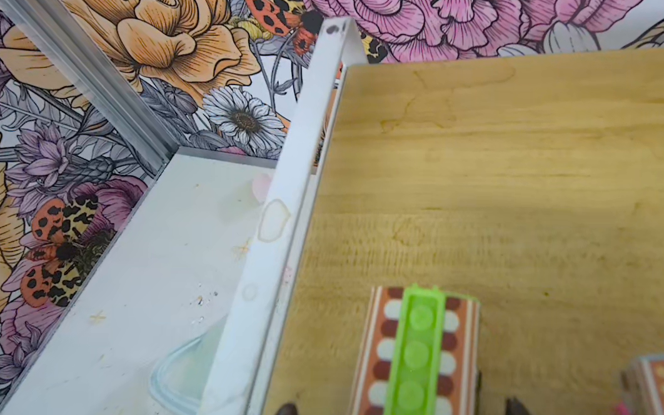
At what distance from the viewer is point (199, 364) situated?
1.705ft

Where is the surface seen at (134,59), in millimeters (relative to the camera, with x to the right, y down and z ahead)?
(-259, -189, 608)

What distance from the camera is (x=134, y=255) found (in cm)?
63.5

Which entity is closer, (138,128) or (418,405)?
(418,405)

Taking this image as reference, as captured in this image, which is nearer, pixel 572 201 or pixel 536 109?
pixel 572 201

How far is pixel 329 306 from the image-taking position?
13.4 centimetres

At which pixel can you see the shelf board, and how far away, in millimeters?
[655, 190], 118 millimeters

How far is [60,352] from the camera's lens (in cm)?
58.7

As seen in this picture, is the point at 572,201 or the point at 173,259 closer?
the point at 572,201

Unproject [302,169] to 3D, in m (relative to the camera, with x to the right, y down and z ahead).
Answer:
(-0.008, -0.011, 0.132)

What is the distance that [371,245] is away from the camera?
0.459 ft

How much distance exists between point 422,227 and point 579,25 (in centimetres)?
28.7

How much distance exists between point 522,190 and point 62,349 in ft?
2.03

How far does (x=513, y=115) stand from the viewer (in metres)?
0.15

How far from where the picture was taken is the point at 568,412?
9.9 centimetres

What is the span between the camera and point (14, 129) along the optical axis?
0.58 meters

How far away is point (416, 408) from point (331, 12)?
0.40 metres

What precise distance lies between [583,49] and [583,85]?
0.756ft

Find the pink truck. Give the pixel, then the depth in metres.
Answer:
[411,405], 0.077 metres
